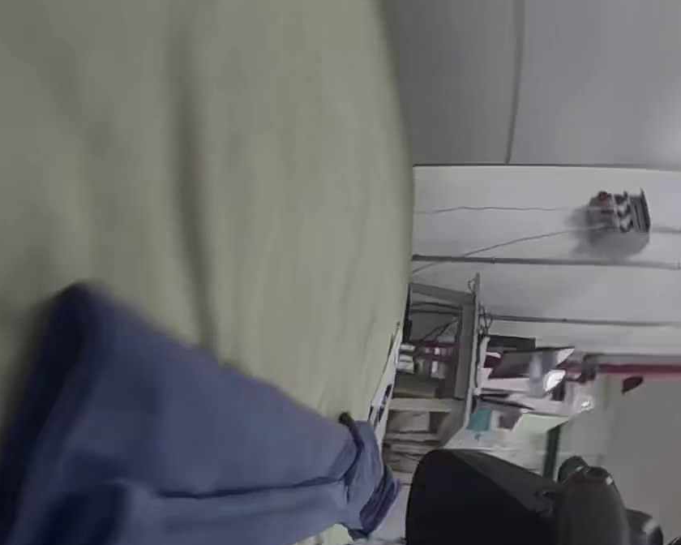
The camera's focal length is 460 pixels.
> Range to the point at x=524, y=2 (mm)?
1377 mm
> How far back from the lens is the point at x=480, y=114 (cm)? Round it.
193 cm
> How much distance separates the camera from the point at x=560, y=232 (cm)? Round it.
257 cm
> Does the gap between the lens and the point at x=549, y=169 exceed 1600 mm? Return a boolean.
True
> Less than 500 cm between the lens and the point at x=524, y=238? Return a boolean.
True
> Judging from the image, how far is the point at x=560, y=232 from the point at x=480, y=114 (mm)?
1023 mm
